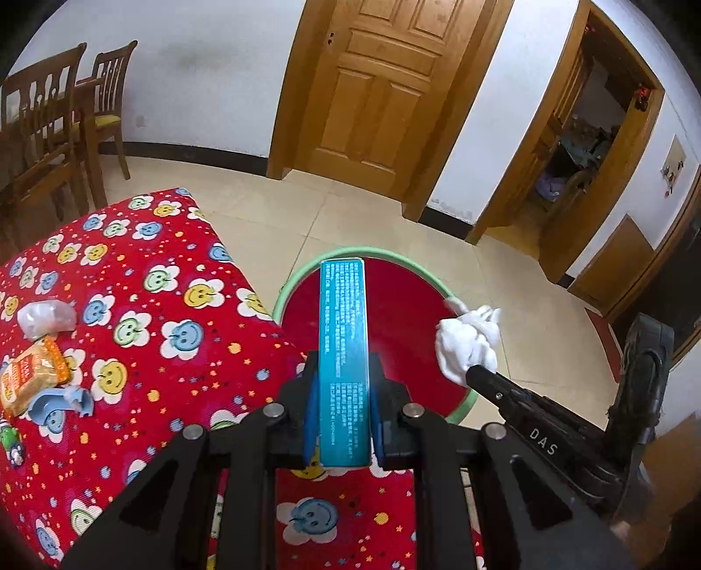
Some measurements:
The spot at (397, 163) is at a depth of 155.4 cm.
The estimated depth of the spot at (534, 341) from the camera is 116.4 cm.
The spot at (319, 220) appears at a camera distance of 133.9 cm.
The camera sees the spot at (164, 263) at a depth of 22.0 cm.
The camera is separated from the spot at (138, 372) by 14.6 cm.
